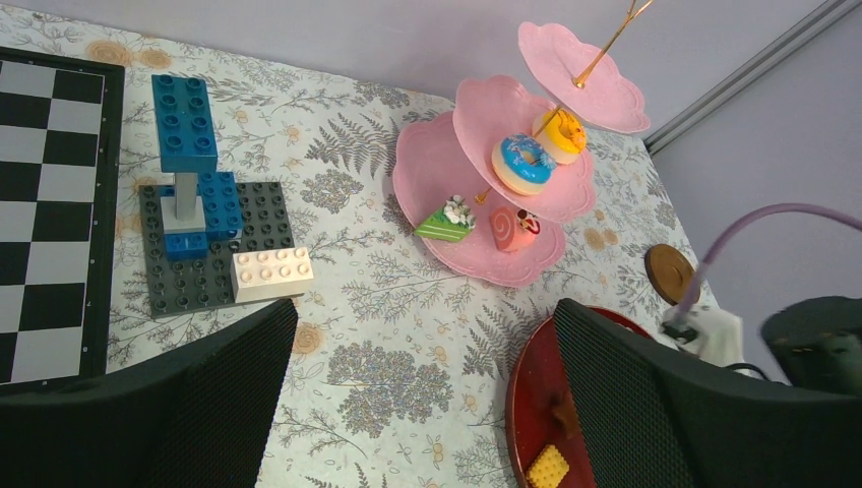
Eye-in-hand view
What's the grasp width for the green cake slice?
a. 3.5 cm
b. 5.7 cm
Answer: b
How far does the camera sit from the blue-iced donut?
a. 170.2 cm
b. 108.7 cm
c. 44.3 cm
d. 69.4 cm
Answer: c
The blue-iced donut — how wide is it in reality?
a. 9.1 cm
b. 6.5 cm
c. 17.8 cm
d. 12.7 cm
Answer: b
